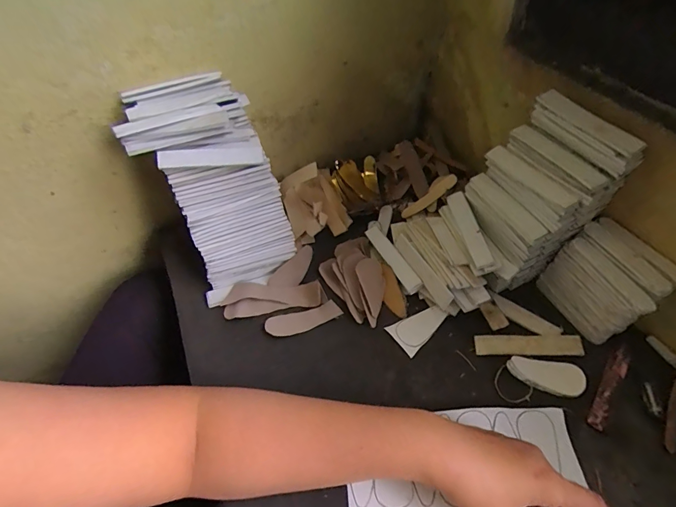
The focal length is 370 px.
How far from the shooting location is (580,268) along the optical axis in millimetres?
384

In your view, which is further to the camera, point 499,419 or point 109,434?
point 499,419

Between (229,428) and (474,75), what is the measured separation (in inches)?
19.53

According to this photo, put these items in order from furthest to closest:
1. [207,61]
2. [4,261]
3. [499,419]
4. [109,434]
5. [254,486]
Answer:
1. [4,261]
2. [207,61]
3. [499,419]
4. [254,486]
5. [109,434]

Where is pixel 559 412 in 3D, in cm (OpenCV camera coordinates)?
(20.8, 15.0, 35.2)

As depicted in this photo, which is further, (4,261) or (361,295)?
(4,261)

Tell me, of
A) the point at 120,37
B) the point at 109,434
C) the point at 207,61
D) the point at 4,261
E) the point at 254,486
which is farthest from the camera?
the point at 4,261

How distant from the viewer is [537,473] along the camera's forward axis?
0.875 ft

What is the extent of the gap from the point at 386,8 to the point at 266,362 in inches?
17.86

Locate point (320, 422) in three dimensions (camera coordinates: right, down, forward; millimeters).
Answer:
(-13, 134, 297)

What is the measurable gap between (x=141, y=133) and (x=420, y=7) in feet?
1.245

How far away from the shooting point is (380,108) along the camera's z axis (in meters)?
0.572

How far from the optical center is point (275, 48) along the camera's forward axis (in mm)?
461

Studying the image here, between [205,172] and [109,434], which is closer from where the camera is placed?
[109,434]

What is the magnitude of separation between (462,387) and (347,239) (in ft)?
0.740

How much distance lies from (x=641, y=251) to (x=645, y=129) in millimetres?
113

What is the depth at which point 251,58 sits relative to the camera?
46.1cm

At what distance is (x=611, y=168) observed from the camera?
339 mm

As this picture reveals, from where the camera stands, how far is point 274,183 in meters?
0.434

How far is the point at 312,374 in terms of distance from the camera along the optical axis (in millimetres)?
395

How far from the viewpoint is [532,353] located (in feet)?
1.277

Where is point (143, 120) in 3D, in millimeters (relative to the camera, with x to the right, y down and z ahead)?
(-203, -139, 392)

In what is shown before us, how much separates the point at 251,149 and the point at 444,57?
31.0 cm
